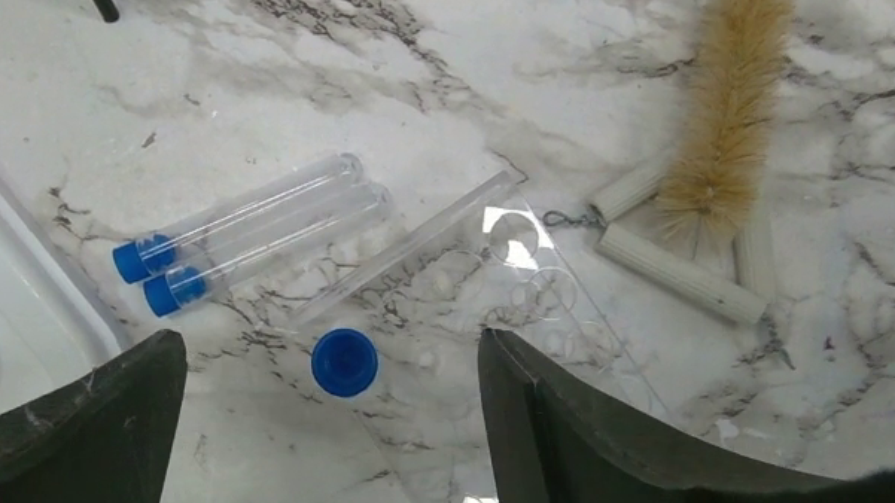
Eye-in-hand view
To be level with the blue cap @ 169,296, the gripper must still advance 0.04 m.
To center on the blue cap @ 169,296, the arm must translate left.
